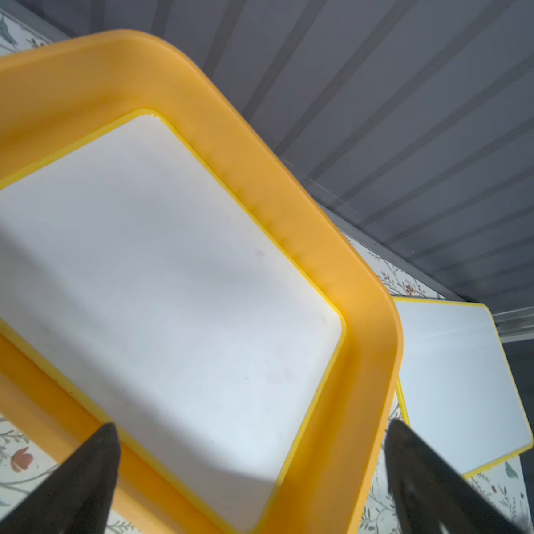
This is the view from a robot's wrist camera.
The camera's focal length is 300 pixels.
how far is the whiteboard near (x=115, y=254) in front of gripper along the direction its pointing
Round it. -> 15cm.
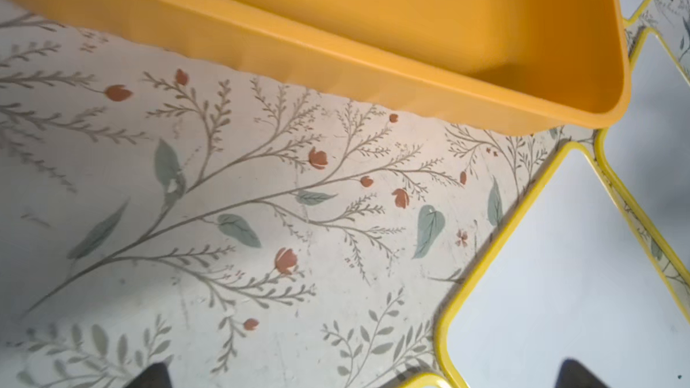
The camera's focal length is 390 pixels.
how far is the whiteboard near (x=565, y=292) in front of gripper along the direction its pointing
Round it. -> 15cm.
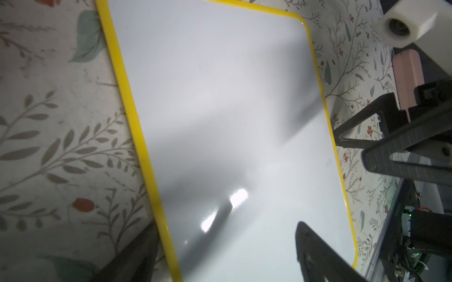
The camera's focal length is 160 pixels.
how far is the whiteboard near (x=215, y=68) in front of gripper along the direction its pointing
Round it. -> 7cm.
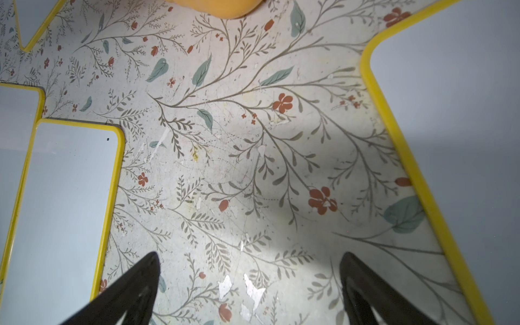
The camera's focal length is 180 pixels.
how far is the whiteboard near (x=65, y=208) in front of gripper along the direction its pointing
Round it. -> 13cm.
